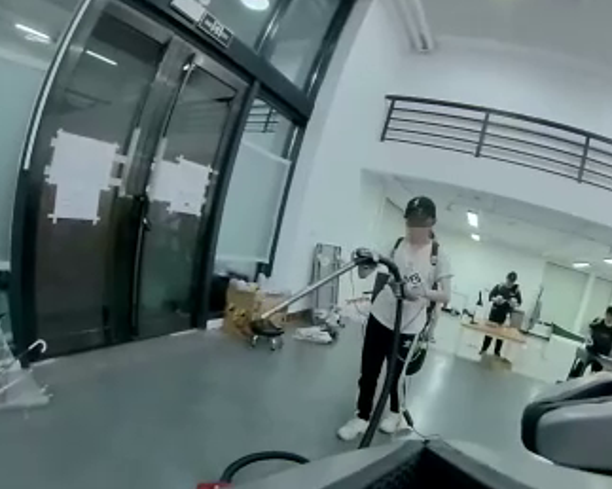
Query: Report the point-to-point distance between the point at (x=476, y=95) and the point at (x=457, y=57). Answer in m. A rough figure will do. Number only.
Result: 0.8
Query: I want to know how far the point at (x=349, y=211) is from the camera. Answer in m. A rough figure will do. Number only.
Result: 4.6
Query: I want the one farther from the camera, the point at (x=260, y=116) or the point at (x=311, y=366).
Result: point at (x=260, y=116)
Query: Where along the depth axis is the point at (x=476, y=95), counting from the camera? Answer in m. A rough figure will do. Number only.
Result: 3.8
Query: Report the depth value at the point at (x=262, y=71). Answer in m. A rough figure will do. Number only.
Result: 3.0
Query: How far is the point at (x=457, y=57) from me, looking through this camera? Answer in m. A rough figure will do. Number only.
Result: 4.0
